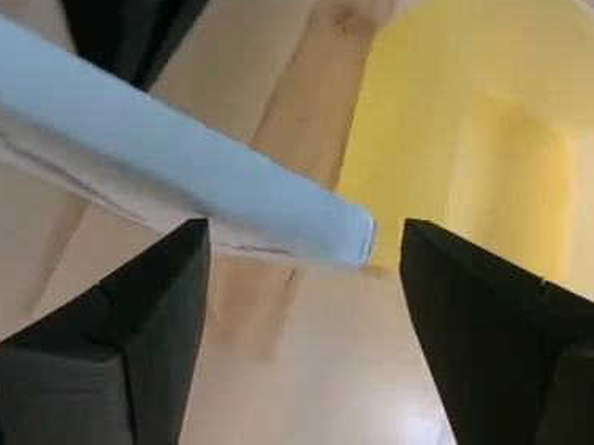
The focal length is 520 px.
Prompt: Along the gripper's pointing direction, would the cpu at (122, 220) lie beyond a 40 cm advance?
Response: I'd need a view that shows the cpu, and this one doesn't.

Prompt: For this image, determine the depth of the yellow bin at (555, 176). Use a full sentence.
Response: From the viewpoint of this photo, the yellow bin at (555, 176) is 29.1 cm away.

